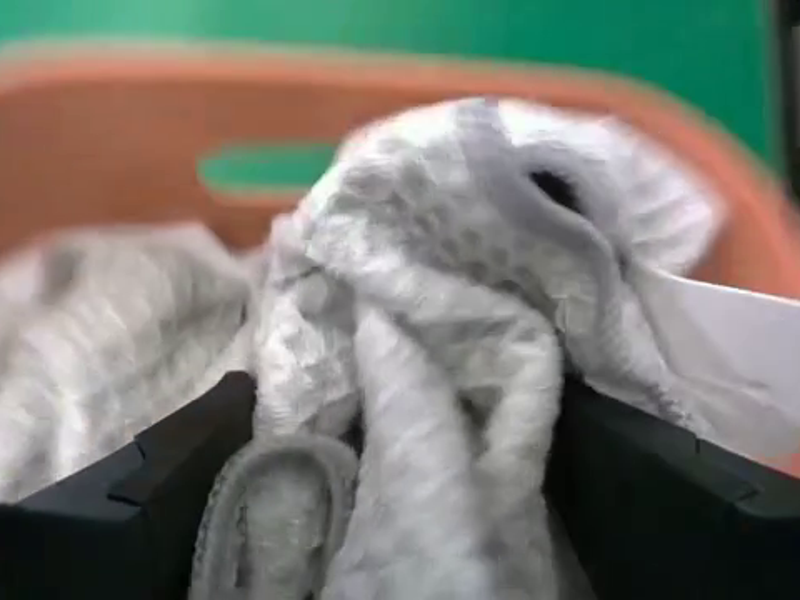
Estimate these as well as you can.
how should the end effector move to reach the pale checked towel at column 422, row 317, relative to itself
right 0.2 centimetres, then up 2.4 centimetres, then back 1.7 centimetres
